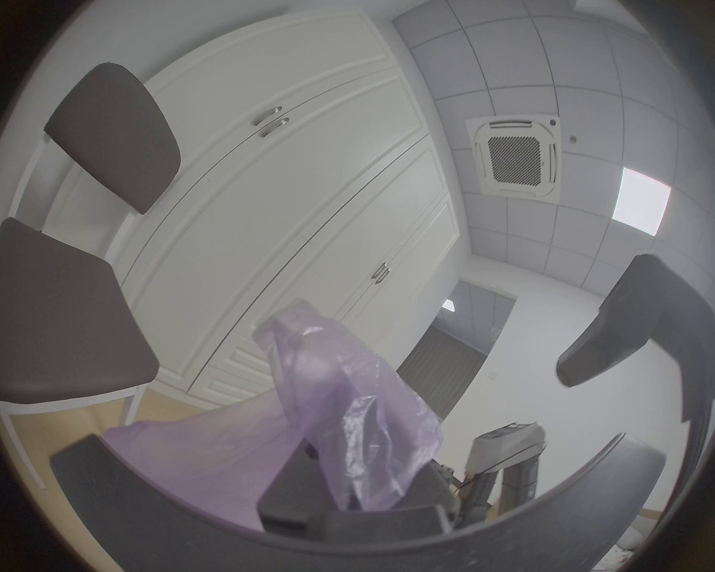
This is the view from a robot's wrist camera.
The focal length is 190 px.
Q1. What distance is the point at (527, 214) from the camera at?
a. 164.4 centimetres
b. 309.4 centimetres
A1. a. 164.4 centimetres

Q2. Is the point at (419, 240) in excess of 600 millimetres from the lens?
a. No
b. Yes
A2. b. Yes

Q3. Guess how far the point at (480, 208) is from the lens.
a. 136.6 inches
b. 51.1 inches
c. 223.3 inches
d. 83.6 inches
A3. d. 83.6 inches

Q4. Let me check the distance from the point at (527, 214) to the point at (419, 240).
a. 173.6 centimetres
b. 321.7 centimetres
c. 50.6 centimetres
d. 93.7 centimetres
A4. a. 173.6 centimetres

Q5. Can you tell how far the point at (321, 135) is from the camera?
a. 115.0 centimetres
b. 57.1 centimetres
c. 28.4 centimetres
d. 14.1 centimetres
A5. b. 57.1 centimetres

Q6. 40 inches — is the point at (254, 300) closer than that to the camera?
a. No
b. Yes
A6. b. Yes

